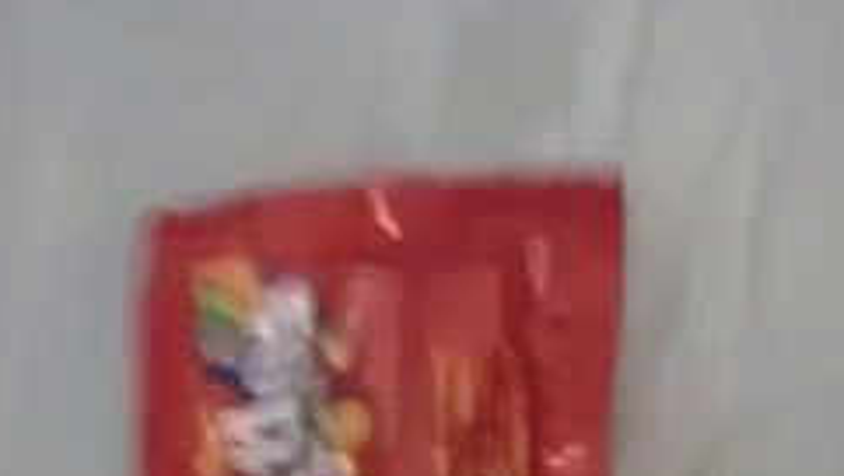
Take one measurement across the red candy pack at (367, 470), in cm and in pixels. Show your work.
Actual size: about 6.7 cm
Edges: (141, 470), (607, 470)
Apparent size = 607 - 141 = 466 px
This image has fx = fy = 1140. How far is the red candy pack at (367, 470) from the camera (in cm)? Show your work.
Distance from the camera = focal length * actual size / apparent size = 1140 * 6.7 / 466 = 16.4 cm
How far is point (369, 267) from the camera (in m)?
0.17
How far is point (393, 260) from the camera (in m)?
0.17
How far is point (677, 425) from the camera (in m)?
0.16
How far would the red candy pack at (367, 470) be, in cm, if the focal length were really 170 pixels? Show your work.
Distance from the camera = focal length * actual size / apparent size = 170 * 6.7 / 466 = 2.4 cm
